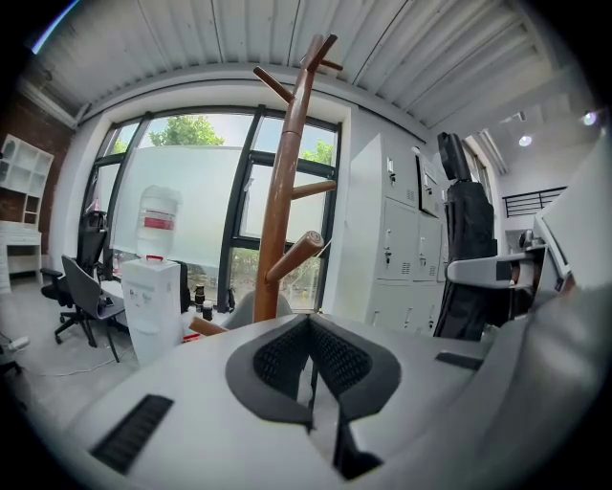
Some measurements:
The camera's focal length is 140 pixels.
how far away is the point at (395,176) from the stand seen at (284,211)
1) 49 centimeters
2) 86 centimeters

2

how far away is the point at (325,276) from the point at (259,305)
1) 124 centimeters
2) 219 centimeters
3) 70 centimeters

1

how far away is the point at (226,290) from the point at (366,293)
1) 114 centimeters
2) 239 centimeters

1

